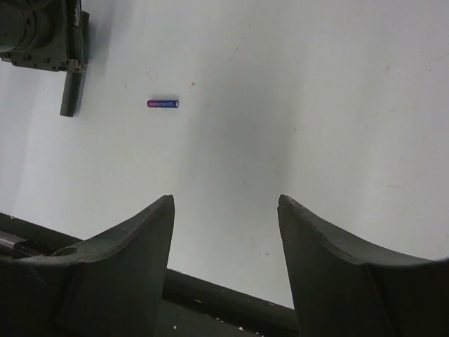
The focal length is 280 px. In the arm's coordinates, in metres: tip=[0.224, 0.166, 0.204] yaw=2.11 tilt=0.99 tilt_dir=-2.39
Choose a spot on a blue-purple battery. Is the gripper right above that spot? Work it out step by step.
Blue-purple battery: pixel (153, 103)
Going straight down, the gripper lands at: (275, 194)
Offset right in the image ~ -0.157 m
Offset up in the image ~ 0.120 m
Image right, in the arm's axes = (cos(yaw), sin(yaw)) = (cos(2.11), sin(2.11)) = (-0.513, 0.858)
Image up, in the arm's axes = (-sin(yaw), cos(yaw)) = (-0.858, -0.513)
Move = offset right * image right + offset up * image up = -0.157 * (-0.513, 0.858) + 0.120 * (-0.858, -0.513) = (-0.022, -0.196) m
Goal = tip + move = (0.224, 0.166) + (-0.022, -0.196) = (0.202, -0.030) m
Distance to move = sqrt((-0.022)**2 + (-0.196)**2) = 0.197 m
Lined up (within 0.02 m)? 0.197 >= 0.02, so no
